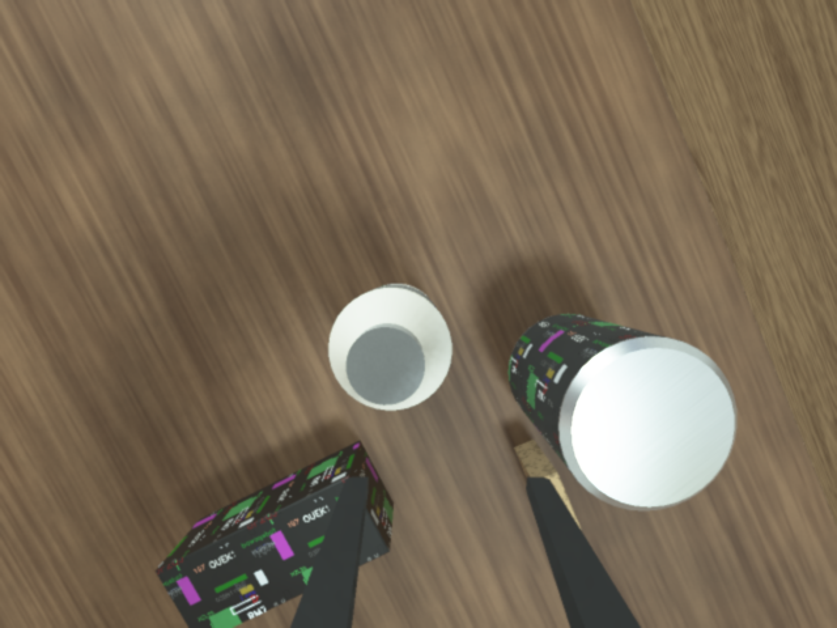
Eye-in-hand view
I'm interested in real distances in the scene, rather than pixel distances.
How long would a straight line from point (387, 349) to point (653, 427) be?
112 mm

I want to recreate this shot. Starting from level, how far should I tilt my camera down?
85°

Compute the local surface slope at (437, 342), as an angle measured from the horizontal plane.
57°

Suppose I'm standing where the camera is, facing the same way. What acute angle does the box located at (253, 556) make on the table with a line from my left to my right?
27°

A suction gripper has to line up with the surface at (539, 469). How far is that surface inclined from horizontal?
90°

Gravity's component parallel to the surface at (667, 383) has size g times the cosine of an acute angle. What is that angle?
90°

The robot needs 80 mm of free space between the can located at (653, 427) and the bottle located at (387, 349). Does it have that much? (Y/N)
N

